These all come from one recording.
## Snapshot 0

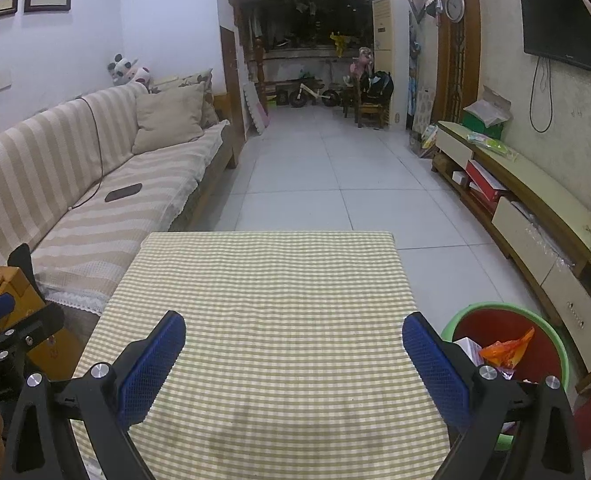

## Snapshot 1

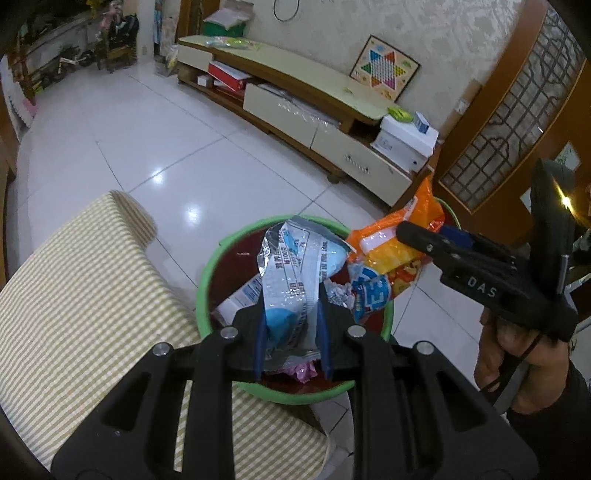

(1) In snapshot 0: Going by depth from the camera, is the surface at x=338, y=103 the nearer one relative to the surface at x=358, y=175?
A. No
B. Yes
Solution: A
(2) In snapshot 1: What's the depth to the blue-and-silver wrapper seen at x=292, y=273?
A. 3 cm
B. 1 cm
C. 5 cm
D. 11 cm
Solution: D
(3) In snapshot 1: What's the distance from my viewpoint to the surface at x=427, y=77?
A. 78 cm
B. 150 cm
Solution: A
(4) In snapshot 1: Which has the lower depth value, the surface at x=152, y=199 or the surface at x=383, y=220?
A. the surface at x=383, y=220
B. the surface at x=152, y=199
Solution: A
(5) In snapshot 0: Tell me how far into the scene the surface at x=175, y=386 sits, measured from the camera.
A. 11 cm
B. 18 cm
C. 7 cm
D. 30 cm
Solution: D
